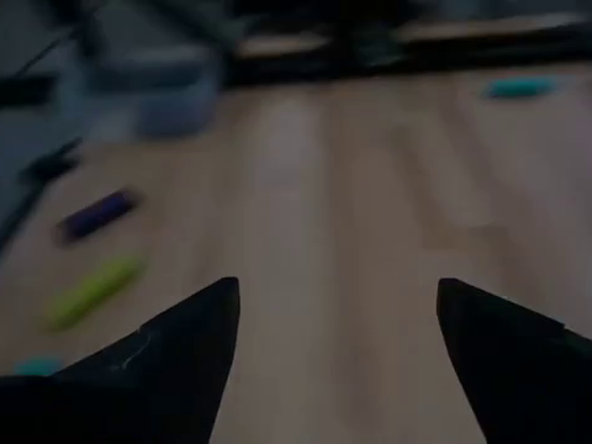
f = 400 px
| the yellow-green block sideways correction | 170 mm left |
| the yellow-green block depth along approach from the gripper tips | 211 mm |
